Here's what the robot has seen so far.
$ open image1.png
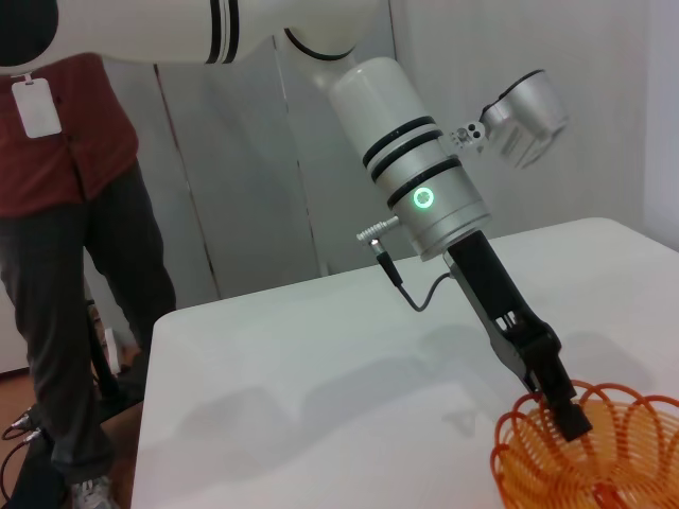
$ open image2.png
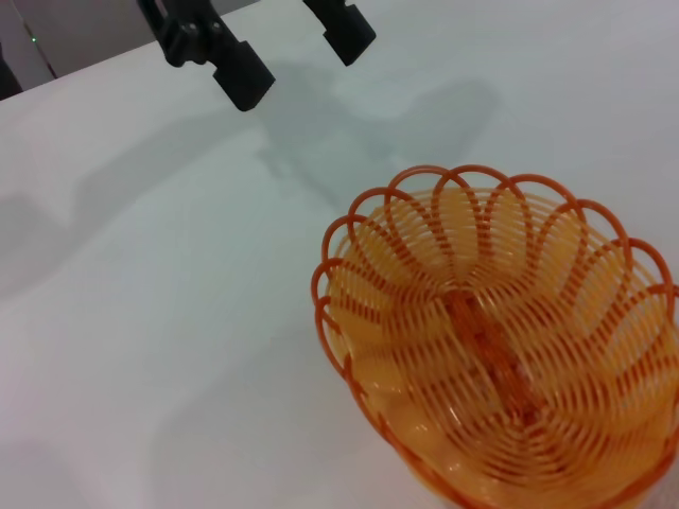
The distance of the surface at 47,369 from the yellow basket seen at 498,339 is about 0.24 m.
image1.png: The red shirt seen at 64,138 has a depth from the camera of 1.24 m.
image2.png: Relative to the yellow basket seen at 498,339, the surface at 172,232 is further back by 0.14 m.
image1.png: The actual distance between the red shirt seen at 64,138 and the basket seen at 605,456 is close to 1.14 m.
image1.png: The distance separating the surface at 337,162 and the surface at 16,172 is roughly 1.13 m.
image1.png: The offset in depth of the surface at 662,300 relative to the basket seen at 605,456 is 0.24 m.
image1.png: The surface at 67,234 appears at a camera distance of 1.29 m.
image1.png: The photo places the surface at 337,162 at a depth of 2.15 m.
